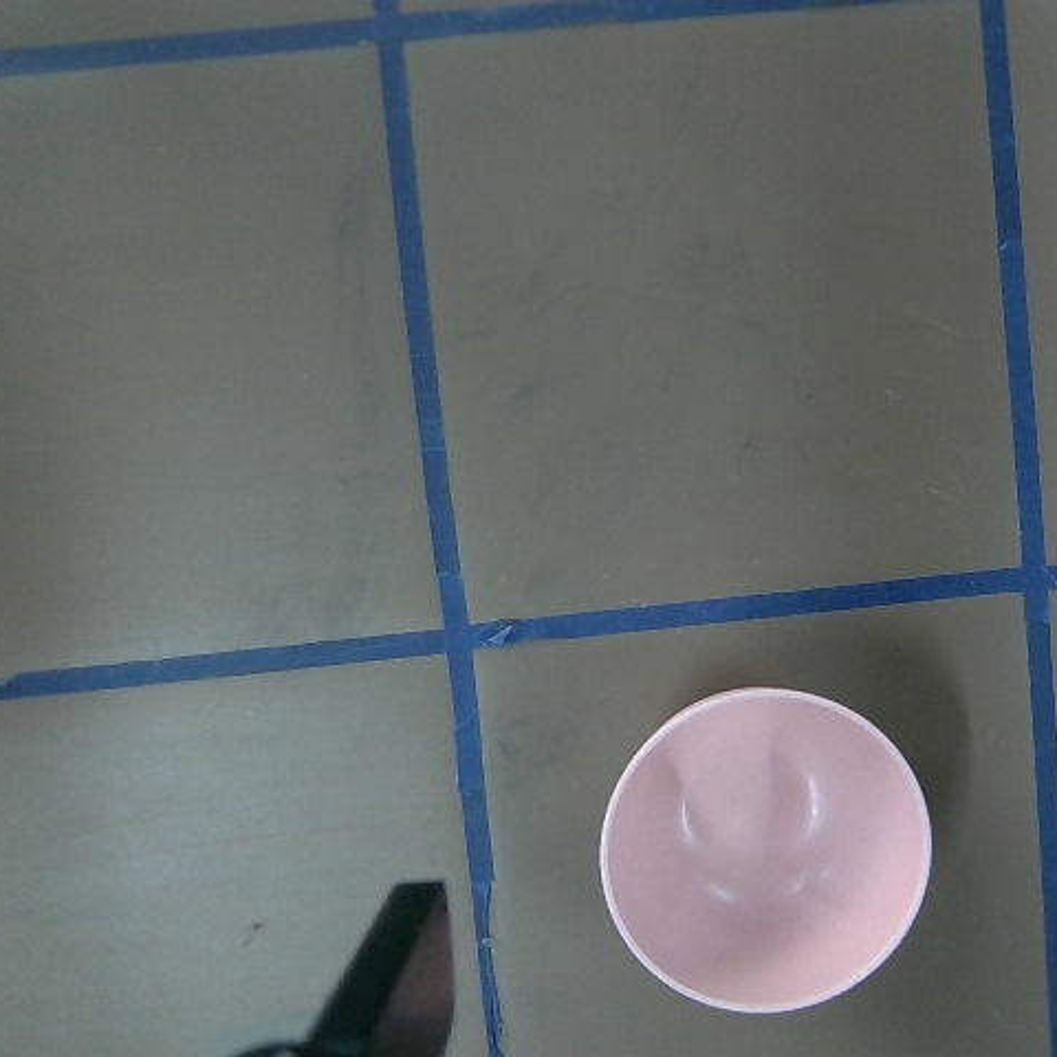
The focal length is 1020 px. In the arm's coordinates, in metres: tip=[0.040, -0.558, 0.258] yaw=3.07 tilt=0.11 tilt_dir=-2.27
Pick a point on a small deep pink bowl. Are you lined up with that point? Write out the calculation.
Small deep pink bowl: at (765, 835)
Going straight down, the gripper lands at: (675, 664)
Gap right in the image ~ 0.036 m
Gap up in the image ~ -0.072 m
Image right, in the arm's axes = (cos(yaw), sin(yaw)) = (cos(3.07), sin(3.07)) = (-0.997, 0.072)
Image up, in the arm's axes = (-sin(yaw), cos(yaw)) = (-0.072, -0.997)
Move = gap right * image right + gap up * image up = 0.036 * (-0.997, 0.072) + (-0.072) * (-0.072, -0.997) = (-0.031, 0.074) m
Target = tip + move = (0.040, -0.558) + (-0.031, 0.074) = (0.009, -0.484) m
Length of the move = sqrt((-0.031)**2 + 0.074**2) = 0.080 m
Lined up (within 0.02 m)? 0.080 >= 0.02, so no
